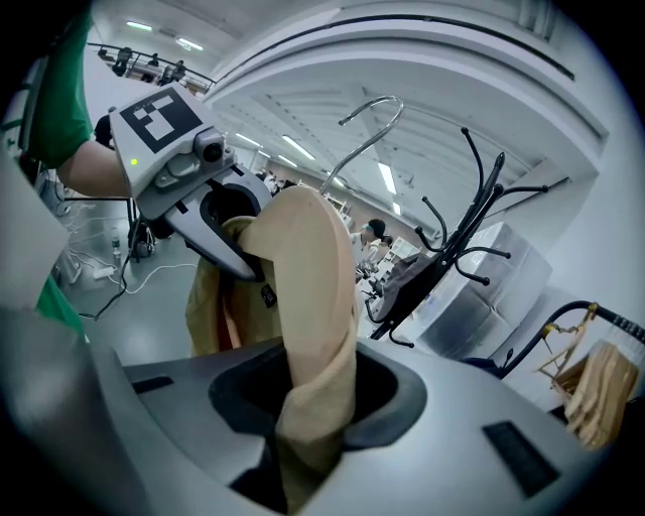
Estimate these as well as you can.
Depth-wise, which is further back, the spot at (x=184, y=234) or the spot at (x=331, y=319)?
The spot at (x=184, y=234).
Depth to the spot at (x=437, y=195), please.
245.0 centimeters.
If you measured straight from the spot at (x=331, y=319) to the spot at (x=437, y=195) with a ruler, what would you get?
353.1 centimeters.
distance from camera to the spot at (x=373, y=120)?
153.0 centimeters.
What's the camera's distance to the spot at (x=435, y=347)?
56.1 centimeters.
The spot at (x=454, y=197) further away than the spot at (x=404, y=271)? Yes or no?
Yes.
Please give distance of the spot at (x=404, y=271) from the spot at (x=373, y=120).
217.7 centimeters.
